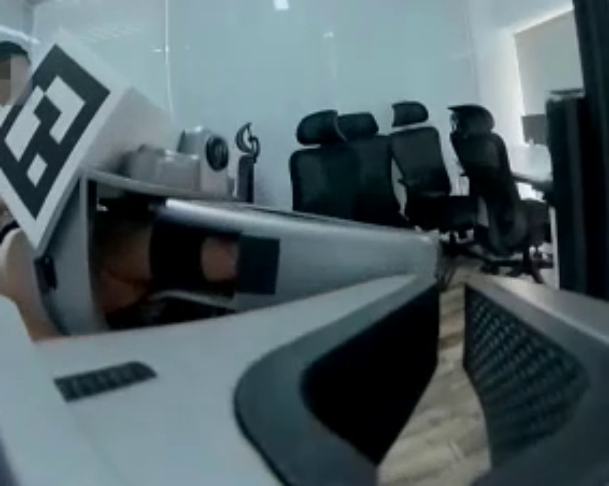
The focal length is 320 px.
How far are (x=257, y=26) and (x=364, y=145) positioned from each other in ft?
3.71

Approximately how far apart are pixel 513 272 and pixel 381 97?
4.925ft

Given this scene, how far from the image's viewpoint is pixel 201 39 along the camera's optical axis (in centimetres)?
208.8

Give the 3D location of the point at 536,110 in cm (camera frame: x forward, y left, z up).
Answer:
(187.0, -171.1, 92.6)

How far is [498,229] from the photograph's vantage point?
1.47m

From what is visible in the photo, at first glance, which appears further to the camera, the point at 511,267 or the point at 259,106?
the point at 259,106

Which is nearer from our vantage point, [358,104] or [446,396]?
[446,396]

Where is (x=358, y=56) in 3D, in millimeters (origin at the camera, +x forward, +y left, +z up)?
(2052, -303, 1288)

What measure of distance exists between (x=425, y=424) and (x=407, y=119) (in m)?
1.80

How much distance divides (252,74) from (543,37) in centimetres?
213.4

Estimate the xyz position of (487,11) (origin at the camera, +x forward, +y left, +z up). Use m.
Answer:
(1.811, -1.327, 1.784)

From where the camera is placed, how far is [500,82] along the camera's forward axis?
79.13 inches

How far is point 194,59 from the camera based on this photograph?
2.14 m

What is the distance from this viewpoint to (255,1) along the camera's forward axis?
196.4cm

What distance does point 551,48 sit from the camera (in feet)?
4.81

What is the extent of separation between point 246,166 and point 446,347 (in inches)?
55.51

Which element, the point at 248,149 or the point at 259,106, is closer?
the point at 248,149

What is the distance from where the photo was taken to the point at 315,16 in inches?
77.53

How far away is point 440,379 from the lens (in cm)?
142.1

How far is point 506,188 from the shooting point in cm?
131.0

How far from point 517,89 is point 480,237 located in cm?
146.8
